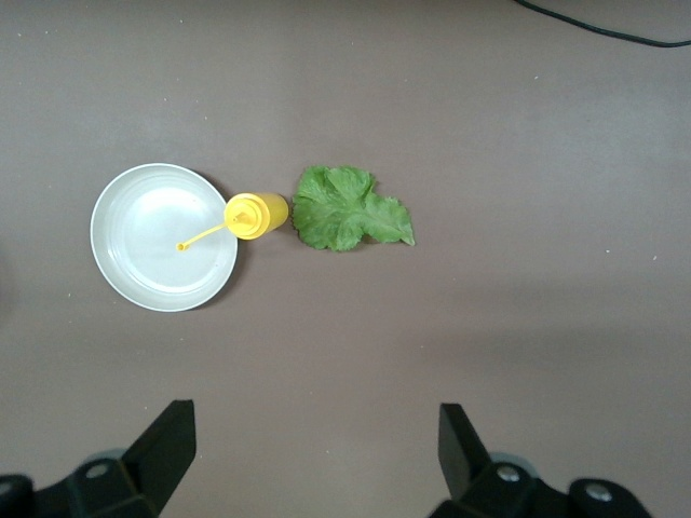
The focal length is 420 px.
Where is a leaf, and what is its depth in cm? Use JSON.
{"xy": [337, 205], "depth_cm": 55.2}
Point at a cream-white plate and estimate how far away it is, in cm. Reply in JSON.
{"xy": [157, 205], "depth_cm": 56.4}
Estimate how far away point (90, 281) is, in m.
0.590
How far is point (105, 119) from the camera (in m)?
0.554
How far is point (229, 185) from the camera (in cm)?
56.3
